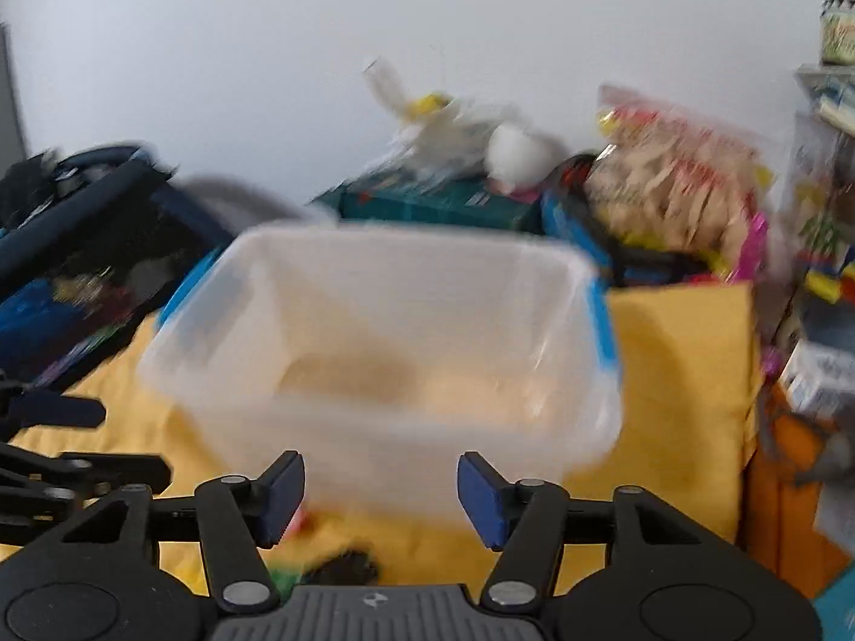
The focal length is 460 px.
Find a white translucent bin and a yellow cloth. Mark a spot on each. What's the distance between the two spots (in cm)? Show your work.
White translucent bin: pixel (480, 340), depth ≈ 37.4 cm
Yellow cloth: pixel (682, 340), depth ≈ 34.4 cm
Gap in the image plane ≈ 18.7 cm
Depth gap = 37.4 − 34.4 = 3.0 cm
Total distance = √(gap in the image plane² + depth gap²) = √(18.7² + 3.0²) = 18.9 cm
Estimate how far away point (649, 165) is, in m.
0.417
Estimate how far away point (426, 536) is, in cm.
30.2
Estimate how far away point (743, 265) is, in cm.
34.3
